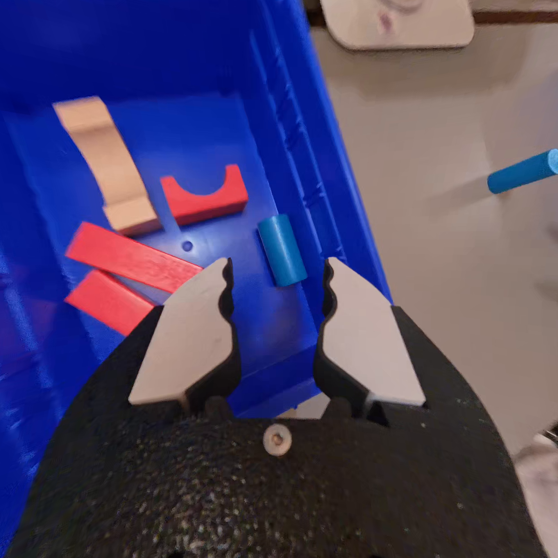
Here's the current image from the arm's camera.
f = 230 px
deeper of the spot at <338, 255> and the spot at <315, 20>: spot at <315, 20>
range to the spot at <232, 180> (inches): 7.5
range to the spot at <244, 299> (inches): 8.7
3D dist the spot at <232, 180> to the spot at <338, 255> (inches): 4.1
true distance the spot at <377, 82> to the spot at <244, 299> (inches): 11.6
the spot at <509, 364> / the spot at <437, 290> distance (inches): 6.3
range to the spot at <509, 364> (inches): 12.7
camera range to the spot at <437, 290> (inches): 11.4
